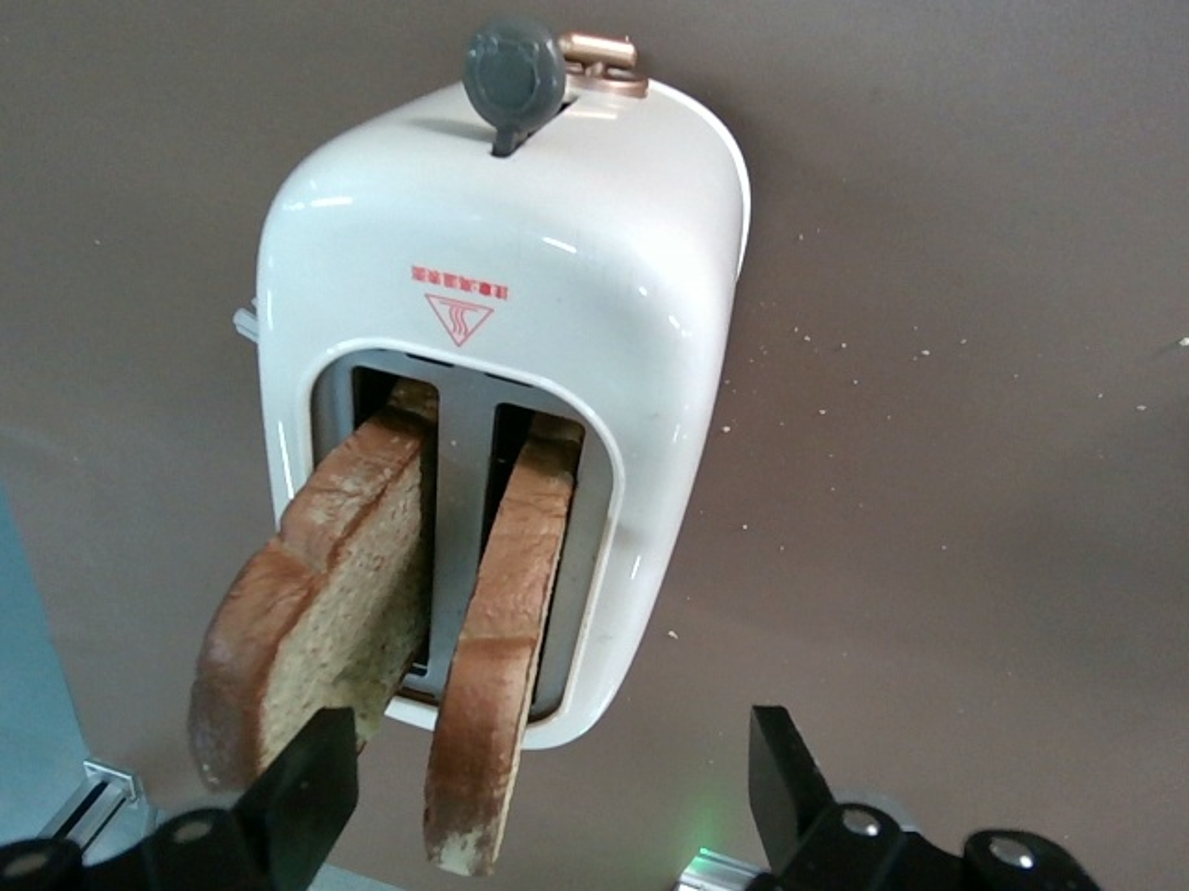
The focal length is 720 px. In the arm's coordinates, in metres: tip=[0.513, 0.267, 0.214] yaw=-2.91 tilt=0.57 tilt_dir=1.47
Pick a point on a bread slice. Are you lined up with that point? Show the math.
Bread slice: pixel (493, 669)
Going straight down, the gripper lands at: (603, 552)
Offset right in the image ~ -0.015 m
Offset up in the image ~ 0.009 m, after correcting for the viewing angle (in raw pixels, the point is below the landing spot)
Image right, in the arm's axes = (cos(yaw), sin(yaw)) = (cos(-2.91), sin(-2.91)) = (-0.973, -0.230)
Image up, in the arm's axes = (-sin(yaw), cos(yaw)) = (0.230, -0.973)
Move = offset right * image right + offset up * image up = -0.015 * (-0.973, -0.230) + 0.009 * (0.230, -0.973) = (0.017, -0.005) m
Goal = tip + move = (0.513, 0.267) + (0.017, -0.005) = (0.530, 0.262) m
Distance to move = sqrt(0.017**2 + (-0.005)**2) = 0.018 m
Lined up (within 0.02 m)? 0.018 < 0.02, so yes
